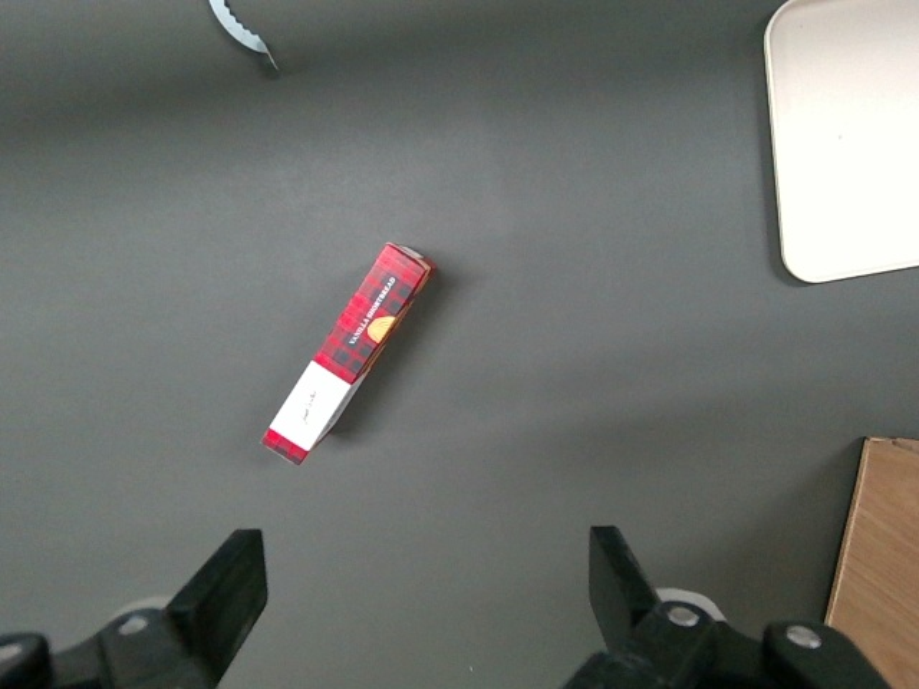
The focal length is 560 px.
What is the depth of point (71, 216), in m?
0.533
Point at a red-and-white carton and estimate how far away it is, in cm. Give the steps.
Position in the image: (349, 353)
Endpoints: (325, 339), (369, 367)
Apparent size = sqrt((369 - 325)**2 + (367 - 339)**2) = 52 px
Physical size ~ 4.5 cm
Distance = focal length * physical size / apparent size = 560 * 4.5 / 52 = 48.5 cm
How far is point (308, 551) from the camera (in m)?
0.587
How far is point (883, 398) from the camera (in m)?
0.548
